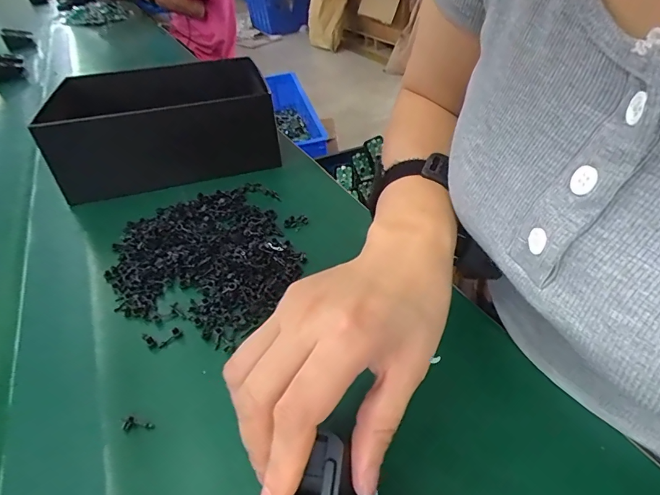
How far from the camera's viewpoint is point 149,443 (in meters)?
0.244

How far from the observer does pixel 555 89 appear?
0.171m

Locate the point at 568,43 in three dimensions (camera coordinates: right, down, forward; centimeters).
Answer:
(9.6, -8.2, 16.4)

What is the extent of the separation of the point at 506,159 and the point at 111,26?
4.856 feet

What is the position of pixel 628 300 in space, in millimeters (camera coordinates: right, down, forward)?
(110, 19, 148)

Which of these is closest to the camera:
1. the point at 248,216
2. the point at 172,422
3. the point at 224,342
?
the point at 172,422

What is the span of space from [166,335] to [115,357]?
3.5cm

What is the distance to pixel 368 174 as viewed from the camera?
2.847 feet

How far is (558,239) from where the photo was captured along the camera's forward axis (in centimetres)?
16.6

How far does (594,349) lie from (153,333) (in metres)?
0.272

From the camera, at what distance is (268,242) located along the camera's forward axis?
37.2 cm

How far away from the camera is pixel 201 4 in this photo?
1.344 metres

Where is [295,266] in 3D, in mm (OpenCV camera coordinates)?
(-28, 16, 350)

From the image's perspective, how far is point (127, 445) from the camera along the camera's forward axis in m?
0.241

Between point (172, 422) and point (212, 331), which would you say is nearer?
point (172, 422)

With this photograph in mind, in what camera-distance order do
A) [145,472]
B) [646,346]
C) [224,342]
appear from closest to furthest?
1. [646,346]
2. [145,472]
3. [224,342]

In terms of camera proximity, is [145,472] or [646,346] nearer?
[646,346]

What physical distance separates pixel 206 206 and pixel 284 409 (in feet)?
0.965

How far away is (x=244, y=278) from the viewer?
13.35 inches

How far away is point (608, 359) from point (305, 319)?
0.123m

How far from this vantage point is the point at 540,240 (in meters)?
0.174

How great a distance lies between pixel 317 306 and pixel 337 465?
0.226 feet

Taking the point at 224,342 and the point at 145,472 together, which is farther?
the point at 224,342
